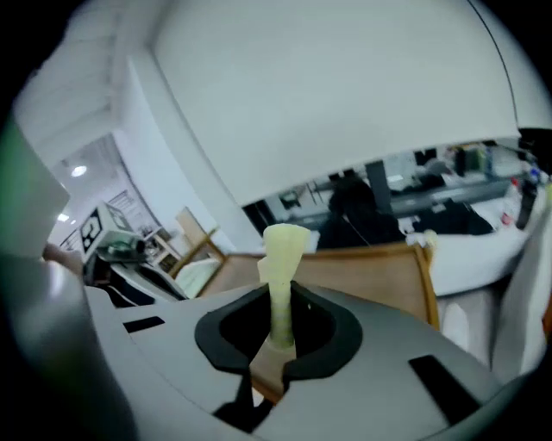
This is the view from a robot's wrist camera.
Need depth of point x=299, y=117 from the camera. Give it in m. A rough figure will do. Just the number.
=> 0.44
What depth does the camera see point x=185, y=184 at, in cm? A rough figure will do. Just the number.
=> 74
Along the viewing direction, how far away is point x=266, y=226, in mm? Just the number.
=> 1167
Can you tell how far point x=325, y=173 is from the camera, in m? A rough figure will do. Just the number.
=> 0.54
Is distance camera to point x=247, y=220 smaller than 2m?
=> yes
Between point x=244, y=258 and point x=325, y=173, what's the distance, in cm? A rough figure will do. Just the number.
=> 49
